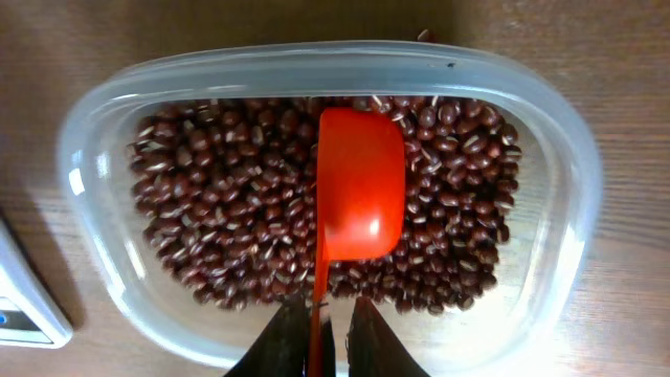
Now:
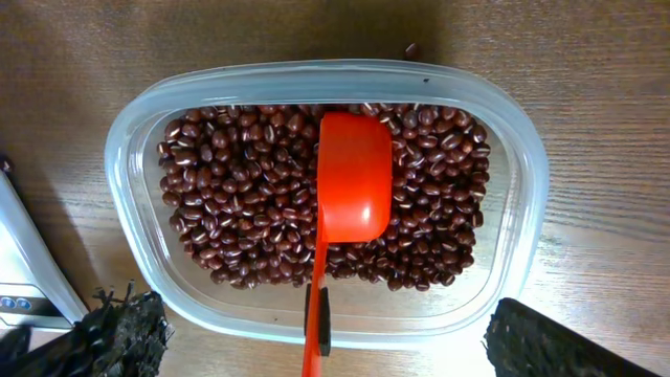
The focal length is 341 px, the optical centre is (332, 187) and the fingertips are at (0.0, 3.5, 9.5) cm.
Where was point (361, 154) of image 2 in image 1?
[369, 158]
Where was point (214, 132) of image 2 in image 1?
[192, 132]
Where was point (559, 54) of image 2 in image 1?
[597, 42]
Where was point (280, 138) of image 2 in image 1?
[269, 140]
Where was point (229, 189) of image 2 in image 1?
[211, 198]
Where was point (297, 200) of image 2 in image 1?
[290, 211]
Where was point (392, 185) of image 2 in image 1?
[404, 195]
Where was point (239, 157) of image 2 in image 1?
[222, 162]
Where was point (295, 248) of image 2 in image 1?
[289, 266]
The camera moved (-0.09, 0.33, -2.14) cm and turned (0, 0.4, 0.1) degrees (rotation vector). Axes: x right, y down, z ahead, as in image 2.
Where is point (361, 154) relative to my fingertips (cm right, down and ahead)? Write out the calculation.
In image 1: (369, 158)
Lens distortion: small
Without the rotation = (369, 158) rotated by (0, -0.4, -0.1) degrees = (367, 158)
Shift in x = 367 - 361 = 6 px, too small to triangulate
Estimated depth ≈ 13.0 cm
Right of the camera = (x - centre x) · depth / focal length = (361 - 332) · 13.0 / 341 = 1.1 cm
Down from the camera = (y - centre y) · depth / focal length = (154 - 187) · 13.0 / 341 = -1.3 cm
Offset = (right, down, depth) - fingertips = (1.1, -1.3, 13.0) - (0.0, 3.5, 9.5) = (1.1, -4.8, 3.5) cm
If I closed now, would that point be between the fingertips? no
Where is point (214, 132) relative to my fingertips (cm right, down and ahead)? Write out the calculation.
In image 1: (192, 132)
Lens distortion: small
Without the rotation = (192, 132) rotated by (0, -0.4, -0.1) degrees = (189, 132)
Shift in x = 189 - 214 = -25 px
Pixels from centre = 189 - 332 = -143 px
Depth = (focal length · move right - pixels from centre · move ahead) / shift = (341 · (-0.09) - (-143) · (-2.14)) / (-25) = (-30.69 - 306.02) / (-25) = -336.71 / (-25) = 13.5 cm
Right of the camera = (x - centre x) · depth / focal length = (214 - 332) · 13.5 / 341 = -4.7 cm
Down from the camera = (y - centre y) · depth / focal length = (132 - 187) · 13.5 / 341 = -2.2 cm
Offset = (right, down, depth) - fingertips = (-4.7, -2.2, 13.5) - (0.0, 3.5, 9.5) = (-4.7, -5.7, 4.0) cm
If I closed now, would that point be between the fingertips? no
